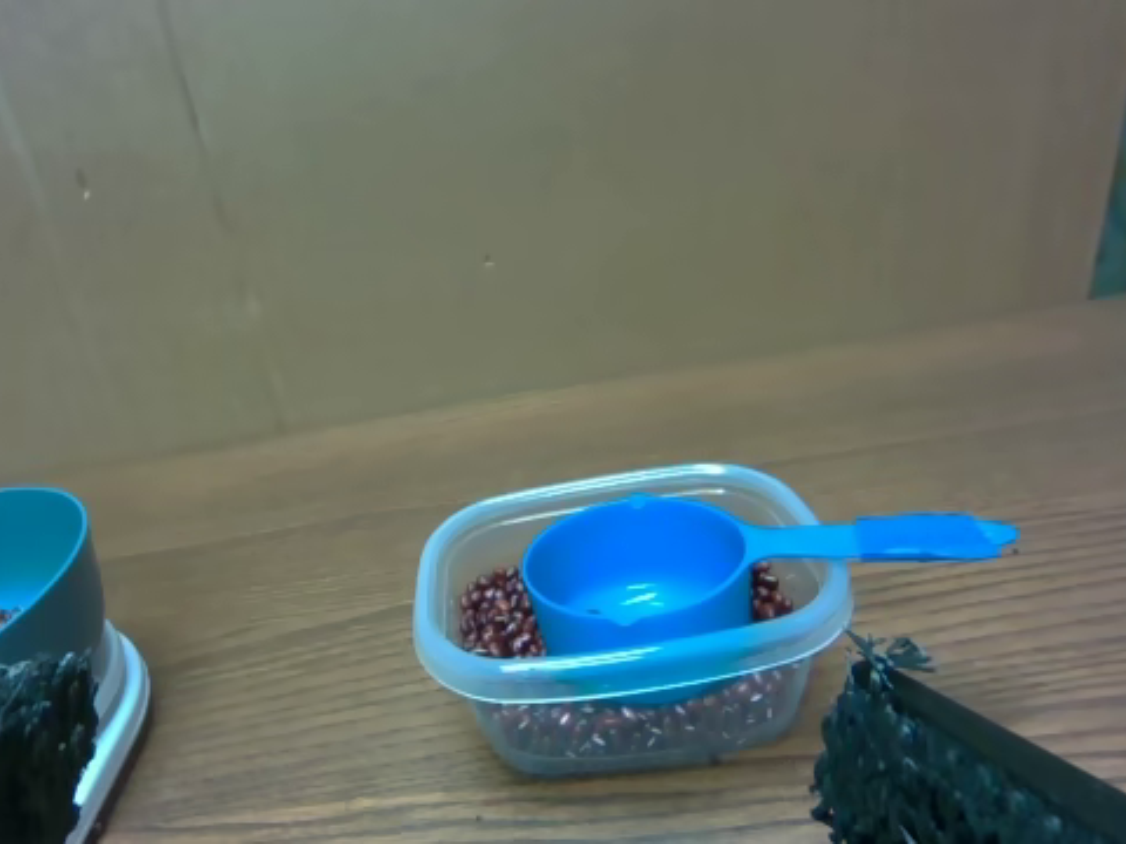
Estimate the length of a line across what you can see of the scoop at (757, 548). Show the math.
Physical size: about 15.5 cm
Opposite edges: (529, 591), (946, 513)
Size in the image = sqrt((946 - 529)^2 + (591 - 513)^2) = 424 px
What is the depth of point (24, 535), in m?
0.39
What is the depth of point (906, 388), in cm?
53.3
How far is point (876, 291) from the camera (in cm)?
61.0
